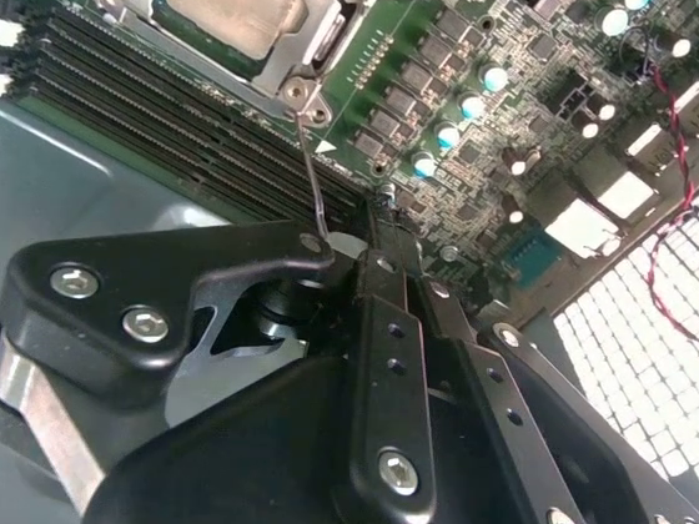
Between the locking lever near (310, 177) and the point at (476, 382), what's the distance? approximately 132 mm
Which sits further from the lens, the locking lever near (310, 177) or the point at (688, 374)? the locking lever near (310, 177)
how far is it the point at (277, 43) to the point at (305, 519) approximately 155 mm
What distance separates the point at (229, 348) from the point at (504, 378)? approximately 54 mm
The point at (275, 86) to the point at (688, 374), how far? approximately 161 mm
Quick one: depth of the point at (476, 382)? approximately 87 mm
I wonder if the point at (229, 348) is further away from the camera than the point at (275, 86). no
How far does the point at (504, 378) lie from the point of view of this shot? approximately 92 mm
